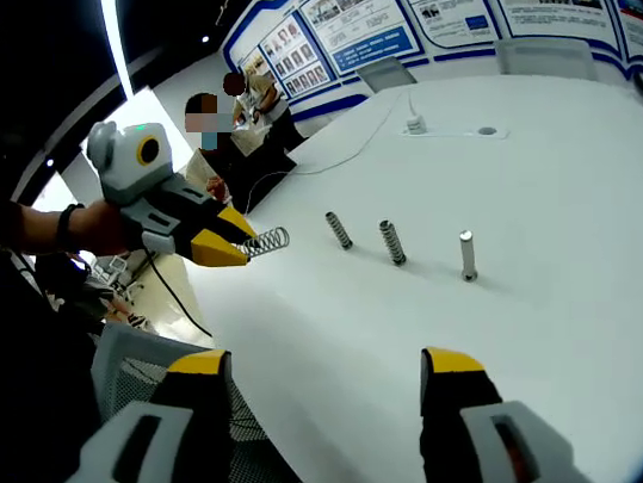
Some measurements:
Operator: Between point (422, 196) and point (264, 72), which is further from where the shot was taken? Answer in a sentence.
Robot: Point (264, 72) is the more distant one.
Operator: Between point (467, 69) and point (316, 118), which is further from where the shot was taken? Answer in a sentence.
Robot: Point (316, 118) is the more distant one.
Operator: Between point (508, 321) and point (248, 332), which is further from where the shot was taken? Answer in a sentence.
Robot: Point (248, 332) is the more distant one.
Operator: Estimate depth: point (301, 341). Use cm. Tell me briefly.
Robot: 26.5 centimeters, roughly.
